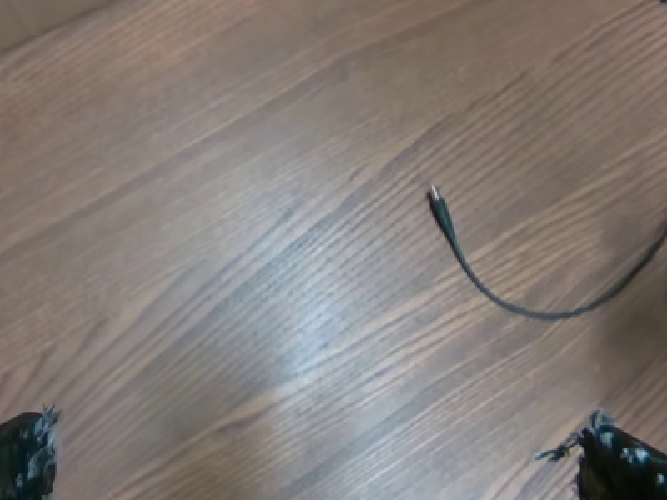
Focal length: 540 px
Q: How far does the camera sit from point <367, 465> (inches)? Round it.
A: ~17 inches.
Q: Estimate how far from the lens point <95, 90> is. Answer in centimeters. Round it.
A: ~48 centimeters.
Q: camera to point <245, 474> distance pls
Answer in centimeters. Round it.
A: ~42 centimeters.
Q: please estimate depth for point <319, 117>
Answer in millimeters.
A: ~497 millimeters.
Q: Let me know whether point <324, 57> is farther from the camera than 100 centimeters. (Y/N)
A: N.
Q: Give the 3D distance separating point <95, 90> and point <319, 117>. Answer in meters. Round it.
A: ~0.20 meters.
